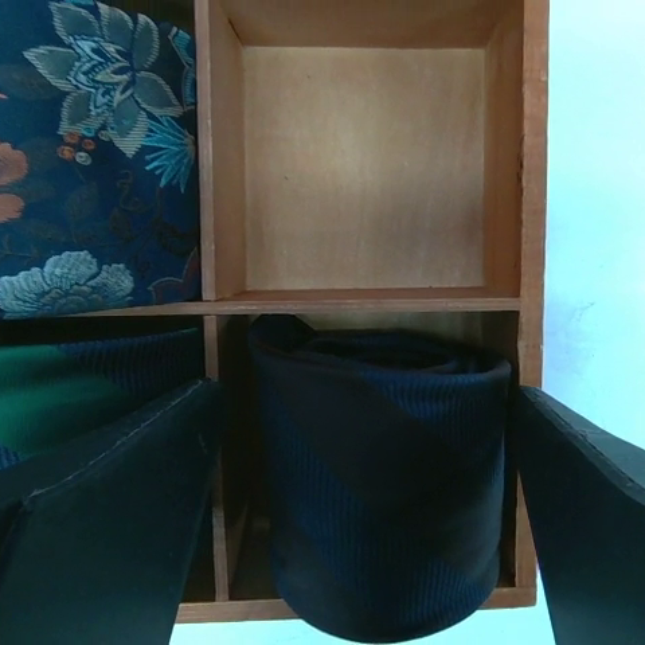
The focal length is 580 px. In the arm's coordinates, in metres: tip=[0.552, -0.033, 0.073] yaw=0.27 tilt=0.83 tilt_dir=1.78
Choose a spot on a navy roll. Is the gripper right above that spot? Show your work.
Navy roll: pixel (382, 399)
Where the gripper would land: (365, 395)
Gap right in the picture ≈ 0.003 m
Gap up in the picture ≈ 0.003 m
Picture right, in the arm's axes = (cos(yaw), sin(yaw)) = (cos(0.27), sin(0.27)) = (0.964, 0.267)
Picture up, in the arm's axes = (-sin(yaw), cos(yaw)) = (-0.267, 0.964)
Move = gap right × picture right + gap up × picture up = 0.003 × (0.964, 0.267) + 0.003 × (-0.267, 0.964) = (0.002, 0.004) m
Target = tip + move = (0.552, -0.033) + (0.002, 0.004) = (0.554, -0.029) m
Length of the move = √(0.002² + 0.004²) = 0.004 m
Lined up (within 0.02 m)? 0.004 < 0.02, so yes
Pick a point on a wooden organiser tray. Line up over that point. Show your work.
Wooden organiser tray: pixel (374, 97)
Where the gripper would land: (365, 395)
Gap right in the picture ≈ 0.003 m
Gap up in the picture ≈ 0.091 m
Picture right, in the arm's axes = (cos(yaw), sin(yaw)) = (cos(0.27), sin(0.27)) = (0.964, 0.267)
Picture up, in the arm's axes = (-sin(yaw), cos(yaw)) = (-0.267, 0.964)
Move = gap right × picture right + gap up × picture up = 0.003 × (0.964, 0.267) + 0.091 × (-0.267, 0.964) = (-0.021, 0.089) m
Target = tip + move = (0.552, -0.033) + (-0.021, 0.089) = (0.531, 0.056) m
Length of the move = √((-0.021)² + 0.089²) = 0.091 m
Lined up before moving (within 0.02 m)? 0.091 ≥ 0.02, so no
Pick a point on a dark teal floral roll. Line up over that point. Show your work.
Dark teal floral roll: pixel (10, 175)
Where the gripper would land: (365, 395)
Gap right in the picture ≈ -0.069 m
Gap up in the picture ≈ 0.048 m
Picture right, in the arm's axes = (cos(yaw), sin(yaw)) = (cos(0.27), sin(0.27)) = (0.964, 0.267)
Picture up, in the arm's axes = (-sin(yaw), cos(yaw)) = (-0.267, 0.964)
Move = gap right × picture right + gap up × picture up = -0.069 × (0.964, 0.267) + 0.048 × (-0.267, 0.964) = (-0.079, 0.028) m
Target = tip + move = (0.552, -0.033) + (-0.079, 0.028) = (0.473, -0.005) m
Length of the move = √((-0.079)² + 0.028²) = 0.084 m
Lined up before moving (within 0.02 m)? 0.084 ≥ 0.02, so no
